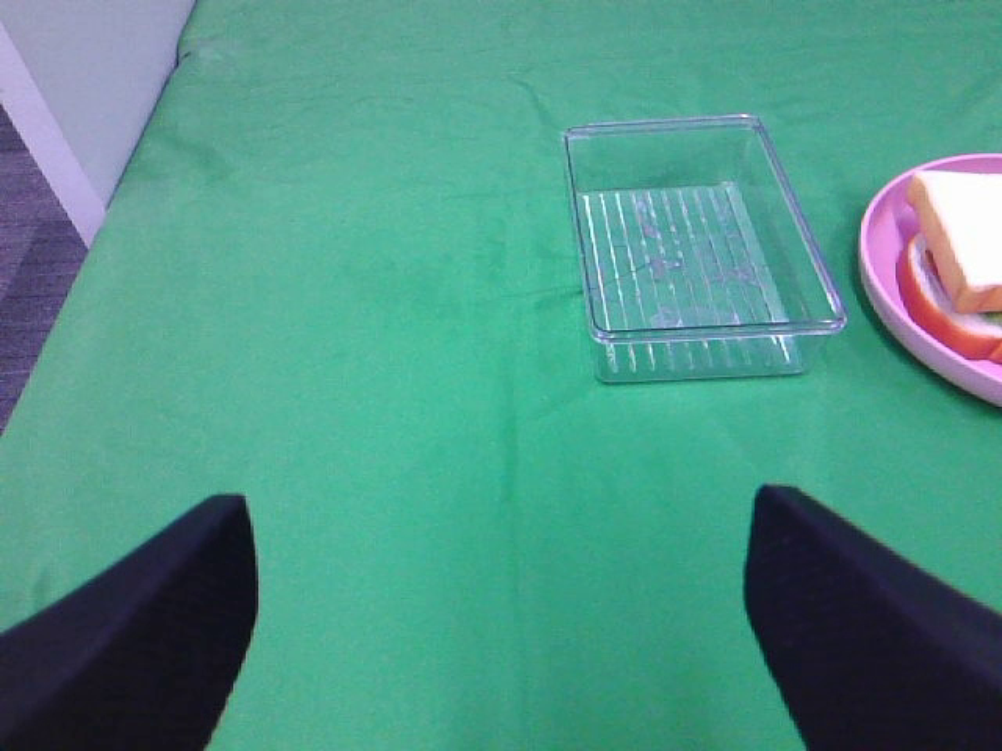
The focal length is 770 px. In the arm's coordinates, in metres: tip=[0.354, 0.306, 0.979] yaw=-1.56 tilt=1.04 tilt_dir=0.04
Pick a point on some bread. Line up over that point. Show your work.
Bread: pixel (958, 204)
Spot straight below the gripper: below the picture
Error right in the picture ≈ 0.263 m
Error up in the picture ≈ 0.294 m
Picture right, in the arm's axes = (cos(yaw), sin(yaw)) = (cos(-1.56), sin(-1.56)) = (0.011, -1.000)
Picture up, in the arm's axes = (-sin(yaw), cos(yaw)) = (1.000, 0.011)
Move = error right × picture right + error up × picture up = 0.263 × (0.011, -1.000) + 0.294 × (1.000, 0.011) = (0.297, -0.260) m
New position = tip + move = (0.354, 0.306) + (0.297, -0.260) = (0.651, 0.046) m
Length of the move = √(0.297² + (-0.260)²) = 0.395 m
Already lined up (within 0.02 m)? 0.395 ≥ 0.02, so no
